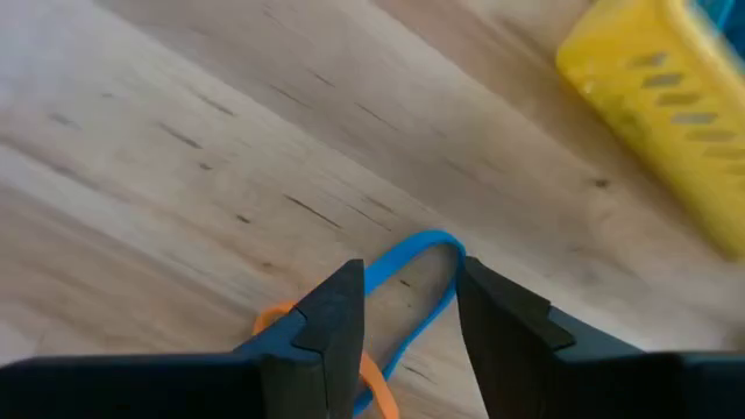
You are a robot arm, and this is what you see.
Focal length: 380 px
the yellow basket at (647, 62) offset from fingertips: Right by 55 millimetres, up by 57 millimetres, forward by 3 millimetres
